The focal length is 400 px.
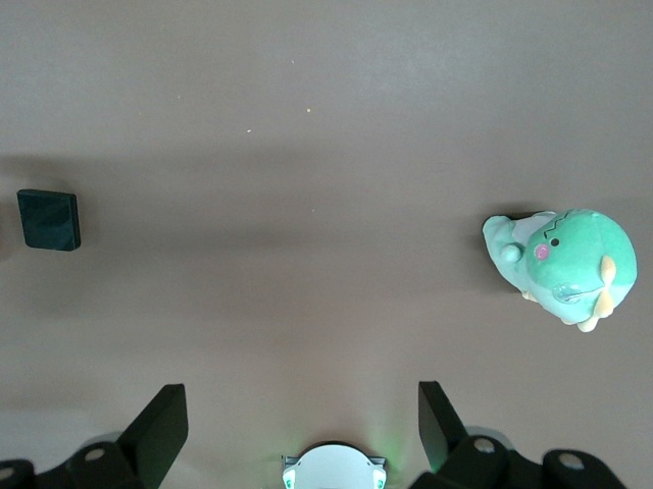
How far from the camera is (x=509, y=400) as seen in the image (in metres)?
0.668

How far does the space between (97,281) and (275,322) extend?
0.281 metres

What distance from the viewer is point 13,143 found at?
0.532 m

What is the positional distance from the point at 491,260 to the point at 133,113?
1.762ft

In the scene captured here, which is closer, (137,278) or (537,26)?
(537,26)

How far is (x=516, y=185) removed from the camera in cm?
54.0

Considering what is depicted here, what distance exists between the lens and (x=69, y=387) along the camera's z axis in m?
0.674

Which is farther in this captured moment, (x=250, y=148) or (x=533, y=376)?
(x=533, y=376)

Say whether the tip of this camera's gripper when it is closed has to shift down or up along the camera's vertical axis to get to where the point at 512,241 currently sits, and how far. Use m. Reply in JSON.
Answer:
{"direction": "up", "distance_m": 0.065}

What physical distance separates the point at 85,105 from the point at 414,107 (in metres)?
0.431

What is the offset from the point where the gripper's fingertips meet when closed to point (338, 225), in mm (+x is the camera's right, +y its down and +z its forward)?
(24, -89, 401)

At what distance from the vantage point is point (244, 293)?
605 millimetres

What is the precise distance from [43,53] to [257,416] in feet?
2.039

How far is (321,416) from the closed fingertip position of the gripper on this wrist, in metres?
0.574

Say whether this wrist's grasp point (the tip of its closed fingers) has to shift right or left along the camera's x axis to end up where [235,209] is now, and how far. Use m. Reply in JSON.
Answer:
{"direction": "left", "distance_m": 0.122}

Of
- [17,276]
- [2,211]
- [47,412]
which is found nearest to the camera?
[2,211]

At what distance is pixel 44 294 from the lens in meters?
0.612

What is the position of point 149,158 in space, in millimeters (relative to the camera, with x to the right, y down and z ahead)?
(-245, -120, 536)

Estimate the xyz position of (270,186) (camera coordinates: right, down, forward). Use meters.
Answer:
(-0.080, -0.082, 0.547)

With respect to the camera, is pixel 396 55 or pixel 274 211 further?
pixel 274 211

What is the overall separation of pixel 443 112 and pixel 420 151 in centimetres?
5.6

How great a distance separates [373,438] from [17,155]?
2.335 ft

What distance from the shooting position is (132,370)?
0.659 meters

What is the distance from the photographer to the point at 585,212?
40.6 centimetres

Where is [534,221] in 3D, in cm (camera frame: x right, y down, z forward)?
(25.3, -3.0, 48.4)

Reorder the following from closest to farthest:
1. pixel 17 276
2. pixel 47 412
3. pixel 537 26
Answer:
pixel 537 26, pixel 17 276, pixel 47 412

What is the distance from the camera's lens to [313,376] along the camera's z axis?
65.7 cm
